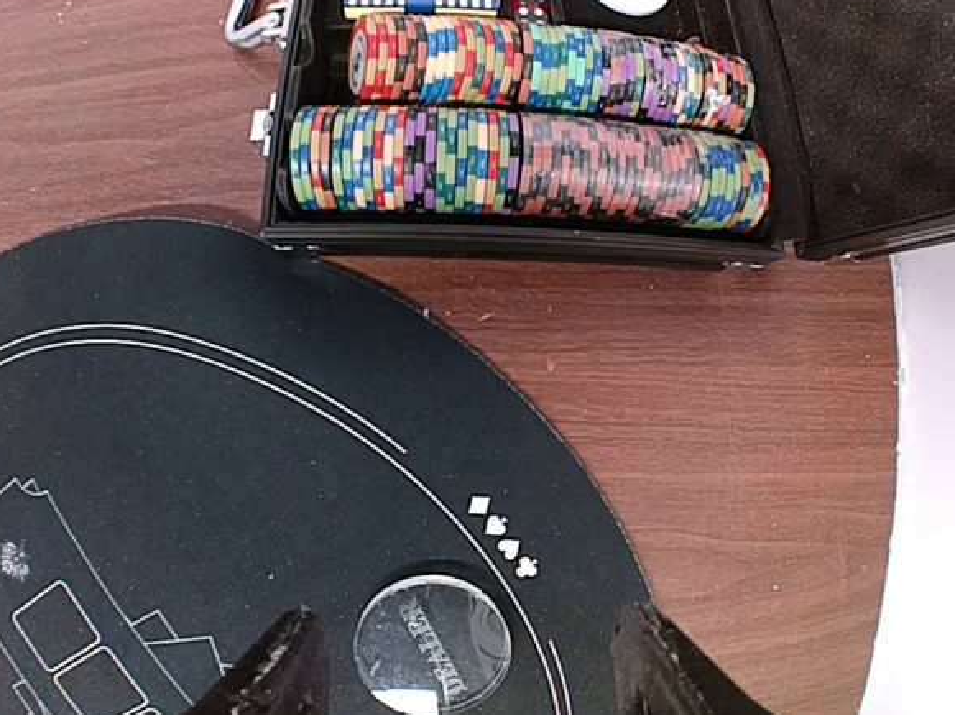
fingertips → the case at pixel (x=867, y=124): 231 mm
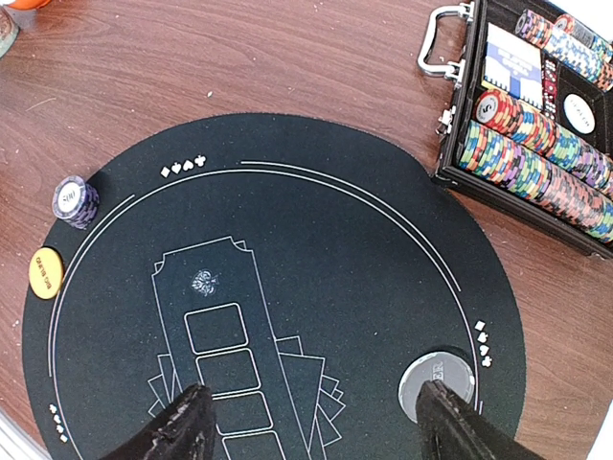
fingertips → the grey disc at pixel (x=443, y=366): 172 mm
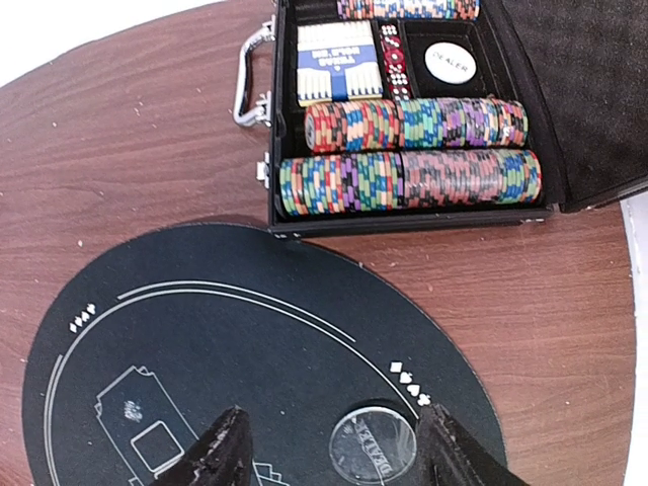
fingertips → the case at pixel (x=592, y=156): 238 mm
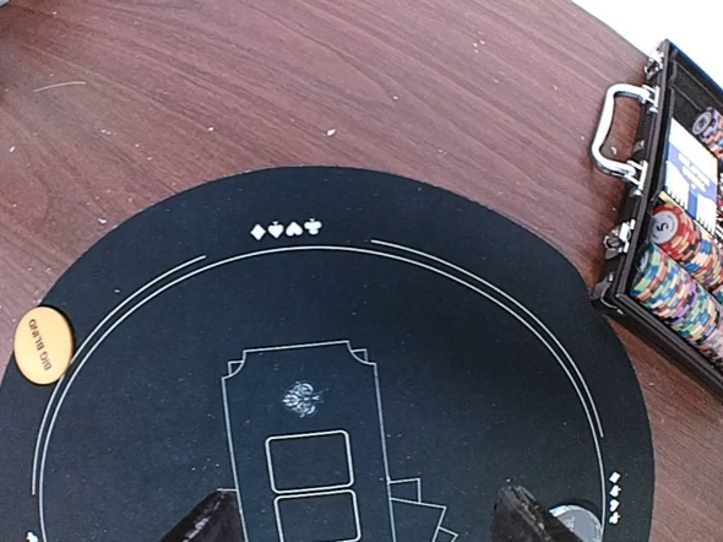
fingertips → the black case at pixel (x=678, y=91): 431 mm
